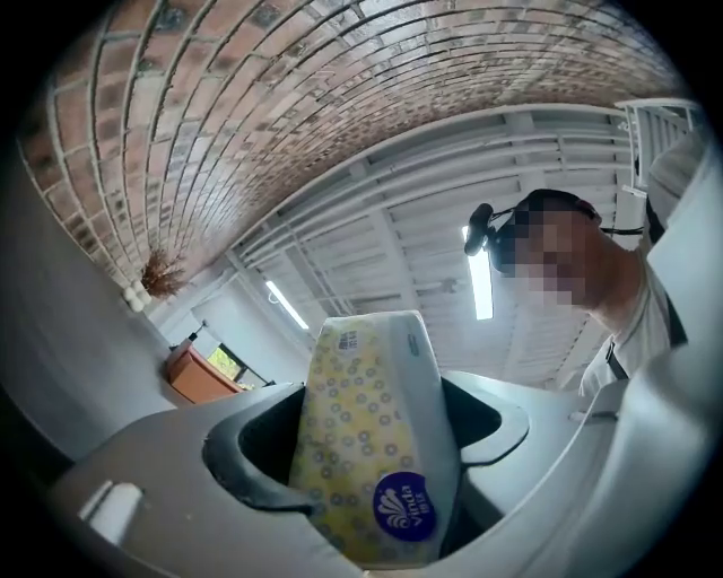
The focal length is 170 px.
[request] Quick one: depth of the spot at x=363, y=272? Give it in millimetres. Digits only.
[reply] 2278
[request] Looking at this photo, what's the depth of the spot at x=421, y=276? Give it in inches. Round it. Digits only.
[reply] 80
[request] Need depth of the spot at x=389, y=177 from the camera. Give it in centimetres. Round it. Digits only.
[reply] 124
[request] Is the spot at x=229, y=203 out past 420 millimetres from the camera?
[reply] Yes
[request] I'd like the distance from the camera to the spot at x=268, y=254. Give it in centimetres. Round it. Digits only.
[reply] 218
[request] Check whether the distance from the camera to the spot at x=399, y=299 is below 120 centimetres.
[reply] No
